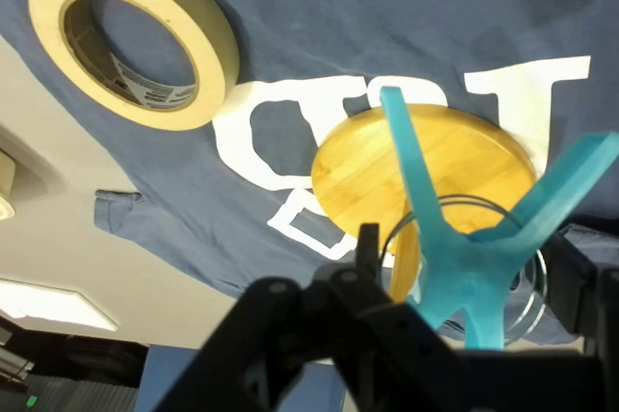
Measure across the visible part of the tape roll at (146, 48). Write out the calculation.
Physical size: about 12.0 cm
Edge pixels: (44, 48), (237, 48)
Size in the image = 237 - 44 = 193 px
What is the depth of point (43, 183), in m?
0.46
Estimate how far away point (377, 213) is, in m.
0.36
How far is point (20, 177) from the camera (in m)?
0.46
